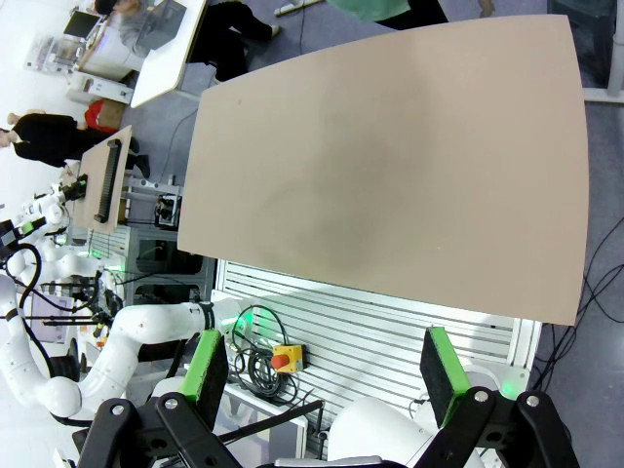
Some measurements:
So how far away from us is the surface at [449, 16] in this picture?
Answer: ~59.6 inches.
Guess how far the surface at [562, 452] is from the lens.
Answer: ~2.8 inches.
Which is farther away in this picture, the surface at [562, 247] or the surface at [325, 255]?
Answer: The surface at [325, 255].
what is distance of the surface at [603, 334] to the camera
Answer: ~41.0 inches.
What depth does the camera see the surface at [235, 423] at?
Answer: ~42.3 inches.
is the surface at [566, 366] closer than 30 inches to the camera
True or false?
Answer: False.
